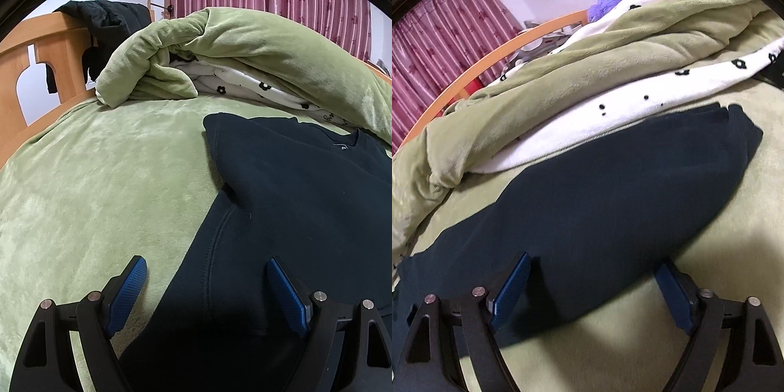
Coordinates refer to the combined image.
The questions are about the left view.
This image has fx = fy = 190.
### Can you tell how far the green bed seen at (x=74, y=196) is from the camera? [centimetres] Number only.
18.8

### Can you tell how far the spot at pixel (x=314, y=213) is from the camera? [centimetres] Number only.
13.9

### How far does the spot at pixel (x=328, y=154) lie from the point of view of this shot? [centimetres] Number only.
19.4

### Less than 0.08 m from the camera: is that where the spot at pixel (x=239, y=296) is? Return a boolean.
False

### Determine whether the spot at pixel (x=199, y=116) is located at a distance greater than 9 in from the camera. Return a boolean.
True

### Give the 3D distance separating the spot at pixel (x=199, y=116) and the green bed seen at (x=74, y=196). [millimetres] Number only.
251

